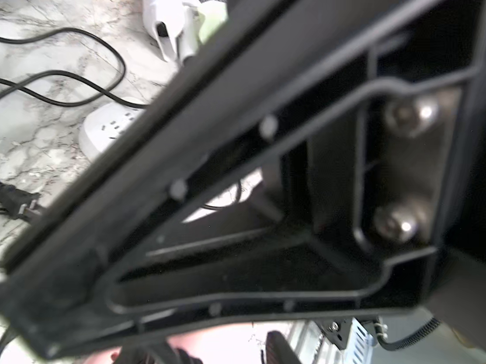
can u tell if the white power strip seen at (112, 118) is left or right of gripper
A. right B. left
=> B
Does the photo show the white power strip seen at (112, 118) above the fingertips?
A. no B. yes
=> B
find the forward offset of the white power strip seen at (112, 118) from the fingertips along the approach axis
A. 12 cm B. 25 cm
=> B
